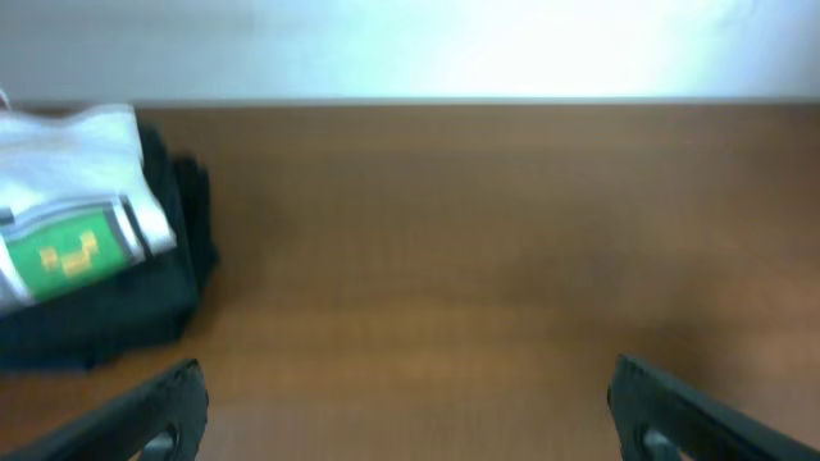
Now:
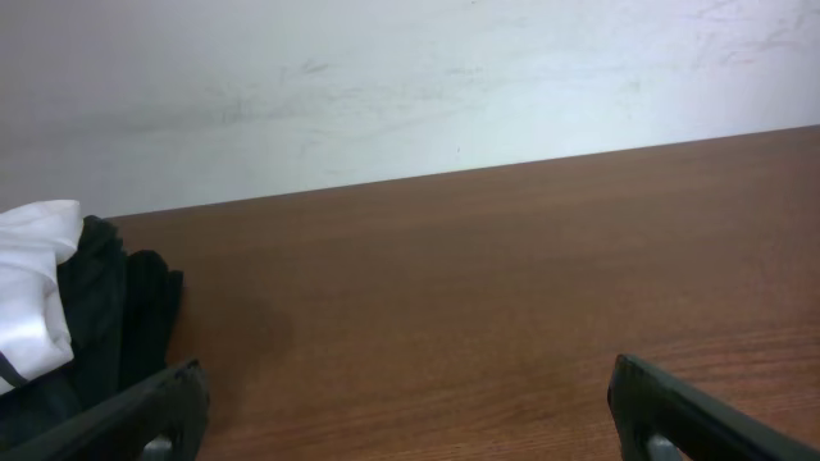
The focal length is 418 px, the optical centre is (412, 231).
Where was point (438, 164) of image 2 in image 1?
[427, 91]
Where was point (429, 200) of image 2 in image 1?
[415, 127]
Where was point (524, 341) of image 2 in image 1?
[468, 256]
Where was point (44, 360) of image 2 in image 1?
[162, 245]
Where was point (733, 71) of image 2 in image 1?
[697, 41]
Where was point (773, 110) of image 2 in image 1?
[722, 81]
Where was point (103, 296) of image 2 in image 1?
[170, 196]
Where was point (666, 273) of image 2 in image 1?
[581, 218]
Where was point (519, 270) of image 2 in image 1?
[476, 202]
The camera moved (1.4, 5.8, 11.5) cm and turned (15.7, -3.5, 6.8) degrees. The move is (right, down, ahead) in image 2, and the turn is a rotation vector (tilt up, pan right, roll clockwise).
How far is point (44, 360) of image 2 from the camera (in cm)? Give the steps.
Match in image 1: (162, 245)
Lens distortion: small
Without the rotation = (162, 245) rotated by (-15.7, 3.5, -6.8) degrees = (193, 390)
Disparity in x = 193 - 44 = 149 px
Pixels from centre = 193 - 412 = -219 px
Depth = (focal length * move right - pixels from centre * move ahead) / disparity = (418 * 1.4 - (-219) * 11.5) / 149 = (585.2 - (-2518.5)) / 149 = 3103.7 / 149 = 20.8 cm
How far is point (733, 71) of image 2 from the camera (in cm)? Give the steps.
Match in image 1: (697, 41)
Lens distortion: small
Without the rotation = (697, 41) rotated by (-15.7, 3.5, -6.8) degrees = (690, 131)
Disparity in y = 131 - 71 = 60 px
Pixels from centre = 131 - 231 = -100 px
Depth = (focal length * move down - pixels from centre * move ahead) / disparity = (418 * 5.8 - (-100) * 11.5) / 60 = (2424.4 - (-1150)) / 60 = 3574.4 / 60 = 59.6 cm
